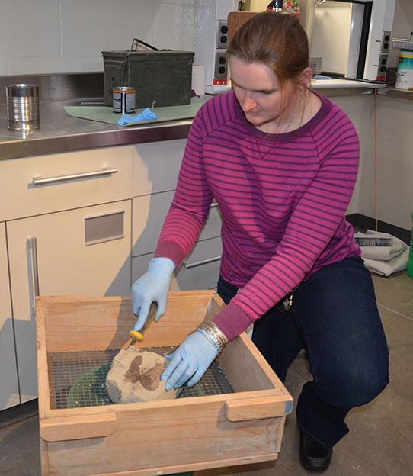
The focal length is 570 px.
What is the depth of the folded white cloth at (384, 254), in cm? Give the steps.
Opposite edges: (359, 247), (409, 247)
Physical size ≈ 24.5 cm
Size in pixels = 409 - 359 = 50 px
Distance = focal length × physical size / size in pixels = 570 × 24.5 / 50 = 279.3 cm
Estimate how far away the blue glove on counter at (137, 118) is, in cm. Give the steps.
Opposite edges: (117, 123), (154, 113)
Physical size ≈ 11.6 cm
Size in pixels = √((154 - 117)² + (123 - 113)²) = 38 px
Distance = focal length × physical size / size in pixels = 570 × 11.6 / 38 = 174.0 cm
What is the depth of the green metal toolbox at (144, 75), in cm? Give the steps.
Opposite edges: (103, 80), (192, 75)
Physical size ≈ 30.9 cm
Size in pixels = √((192 - 103)² + (80 - 75)²) = 89 px
Distance = focal length × physical size / size in pixels = 570 × 30.9 / 89 = 197.9 cm
